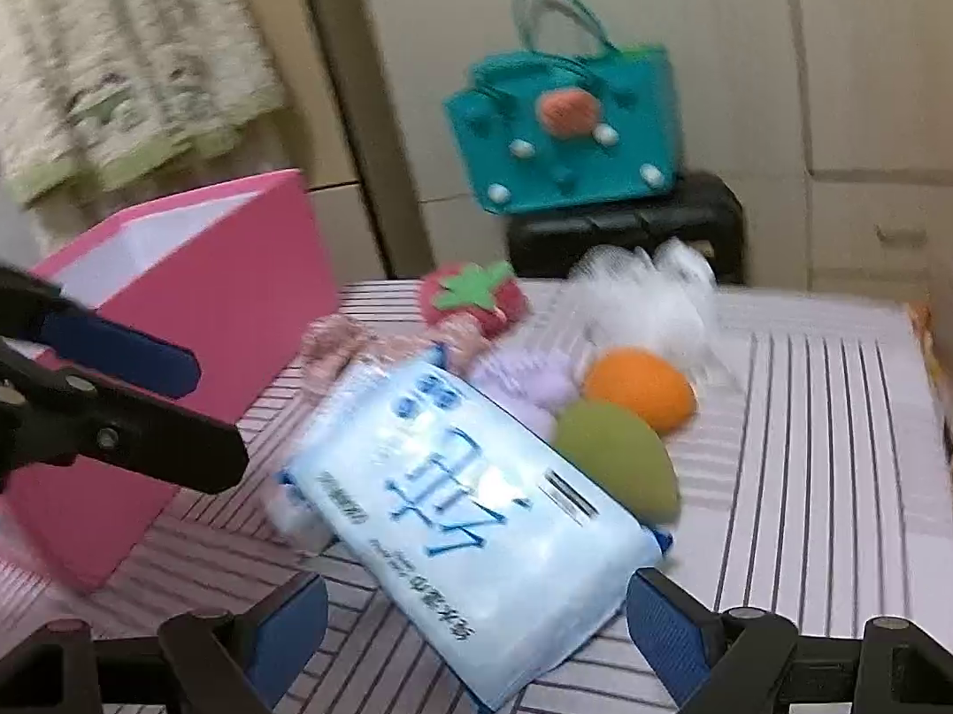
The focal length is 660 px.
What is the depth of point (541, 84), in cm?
80.8
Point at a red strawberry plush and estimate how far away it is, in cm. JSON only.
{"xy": [481, 290], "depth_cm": 37.7}
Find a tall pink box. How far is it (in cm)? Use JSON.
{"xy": [220, 270], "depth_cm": 35.6}
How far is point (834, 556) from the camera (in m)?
0.215
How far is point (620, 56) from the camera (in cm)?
87.0
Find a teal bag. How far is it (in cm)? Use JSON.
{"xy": [520, 166], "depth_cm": 90.2}
